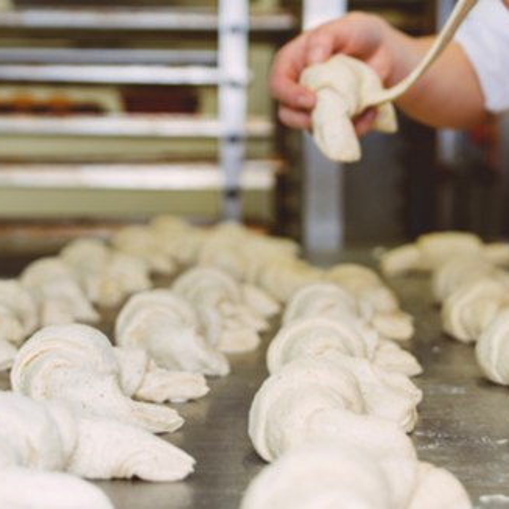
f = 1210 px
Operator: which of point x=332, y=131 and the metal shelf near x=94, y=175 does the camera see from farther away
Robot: The metal shelf near x=94, y=175, by depth.
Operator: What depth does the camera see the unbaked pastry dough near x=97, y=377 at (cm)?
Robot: It's 61.6 cm away.
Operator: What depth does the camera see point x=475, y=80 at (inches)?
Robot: The depth is 39.1 in.
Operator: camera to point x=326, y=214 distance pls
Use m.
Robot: Roughly 1.621 m from the viewpoint.
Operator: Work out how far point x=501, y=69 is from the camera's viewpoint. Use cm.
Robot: Roughly 97.4 cm from the viewpoint.
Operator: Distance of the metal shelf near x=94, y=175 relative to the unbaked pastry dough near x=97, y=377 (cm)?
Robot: roughly 116.9 cm
